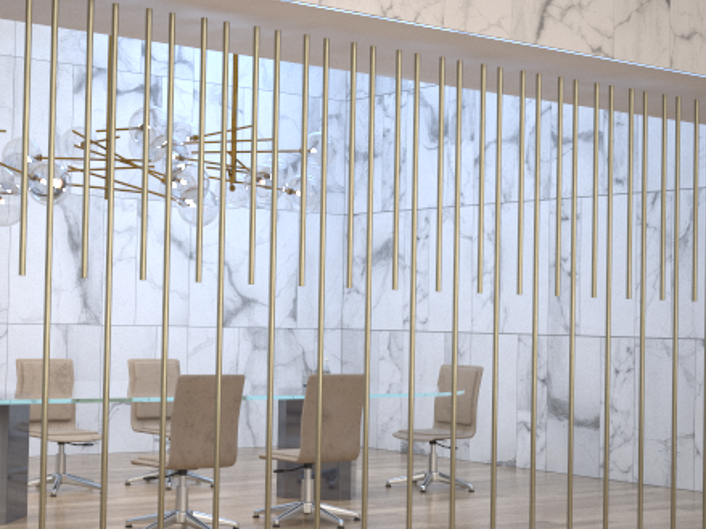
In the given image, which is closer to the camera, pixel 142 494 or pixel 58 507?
pixel 58 507

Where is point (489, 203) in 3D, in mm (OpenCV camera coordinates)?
(1311, -590, 13942)

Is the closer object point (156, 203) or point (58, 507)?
point (58, 507)

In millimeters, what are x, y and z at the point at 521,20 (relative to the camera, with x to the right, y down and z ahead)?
(690, -1006, 5958)

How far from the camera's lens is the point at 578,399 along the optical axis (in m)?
13.0

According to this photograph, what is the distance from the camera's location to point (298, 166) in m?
15.3

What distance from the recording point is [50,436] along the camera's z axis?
411 inches

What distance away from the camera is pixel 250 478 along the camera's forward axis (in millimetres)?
11936

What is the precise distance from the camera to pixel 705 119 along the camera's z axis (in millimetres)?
8137

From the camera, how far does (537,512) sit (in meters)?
10.3

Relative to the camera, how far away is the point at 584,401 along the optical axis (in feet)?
42.4

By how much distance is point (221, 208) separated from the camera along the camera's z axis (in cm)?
532

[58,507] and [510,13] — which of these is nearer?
[510,13]

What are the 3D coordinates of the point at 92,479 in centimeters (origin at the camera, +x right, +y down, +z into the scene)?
(-203, 168, 1101)

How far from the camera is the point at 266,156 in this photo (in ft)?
49.2

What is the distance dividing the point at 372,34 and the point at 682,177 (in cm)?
693

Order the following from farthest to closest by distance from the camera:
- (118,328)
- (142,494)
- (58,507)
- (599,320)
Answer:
(118,328)
(599,320)
(142,494)
(58,507)

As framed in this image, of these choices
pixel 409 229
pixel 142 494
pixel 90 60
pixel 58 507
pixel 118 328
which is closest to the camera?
pixel 90 60

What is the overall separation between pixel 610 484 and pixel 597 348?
4.13 feet

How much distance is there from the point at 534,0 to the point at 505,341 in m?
7.94

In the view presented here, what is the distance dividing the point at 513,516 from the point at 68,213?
18.5ft

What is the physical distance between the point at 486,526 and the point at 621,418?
344cm

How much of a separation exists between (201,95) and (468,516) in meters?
5.43
